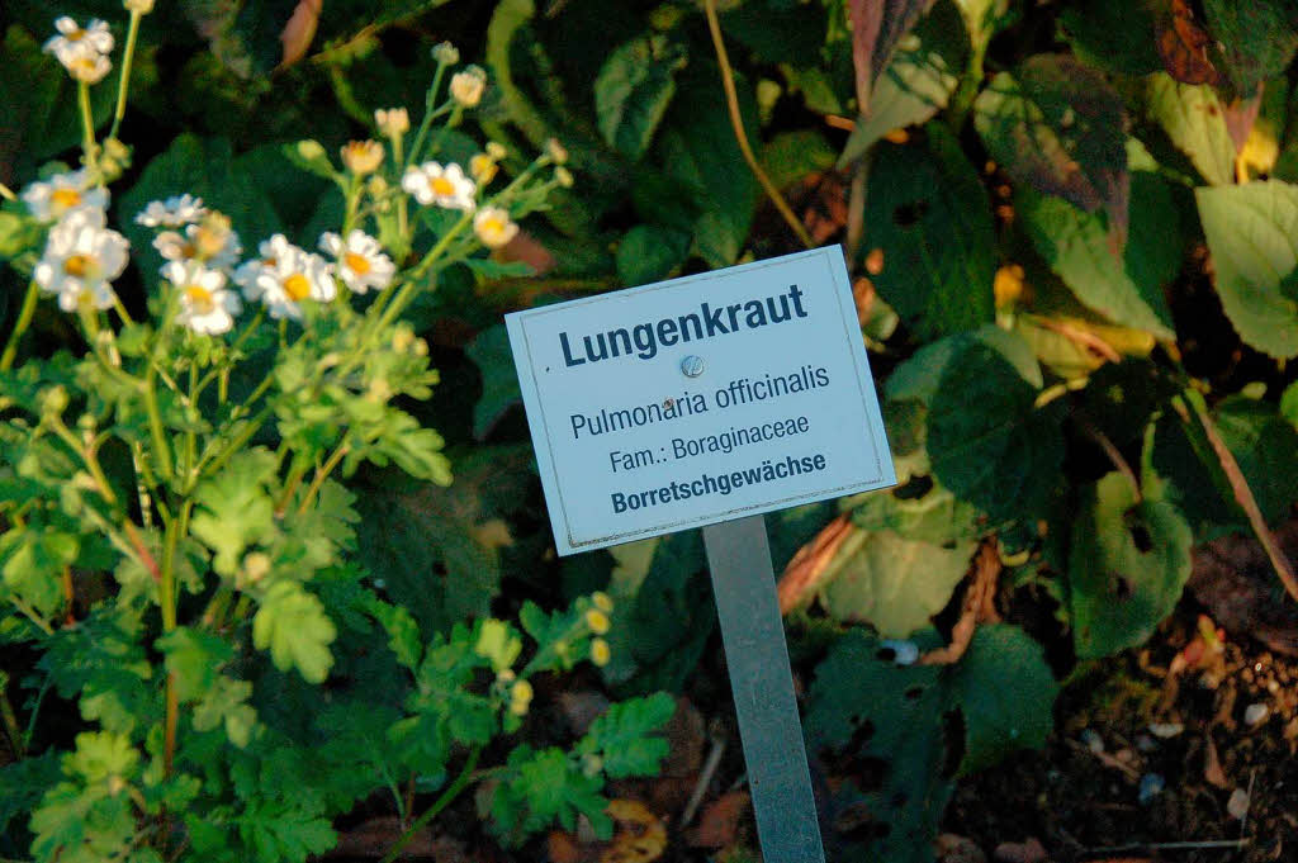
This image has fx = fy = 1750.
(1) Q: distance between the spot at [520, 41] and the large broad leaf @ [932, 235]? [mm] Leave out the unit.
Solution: 144
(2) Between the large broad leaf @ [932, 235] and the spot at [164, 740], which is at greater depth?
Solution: large broad leaf @ [932, 235]
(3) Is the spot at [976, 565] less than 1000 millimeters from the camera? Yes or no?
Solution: yes
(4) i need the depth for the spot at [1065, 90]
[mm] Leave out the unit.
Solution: 527
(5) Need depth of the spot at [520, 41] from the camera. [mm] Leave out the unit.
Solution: 554
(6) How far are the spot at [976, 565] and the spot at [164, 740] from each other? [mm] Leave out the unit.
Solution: 279
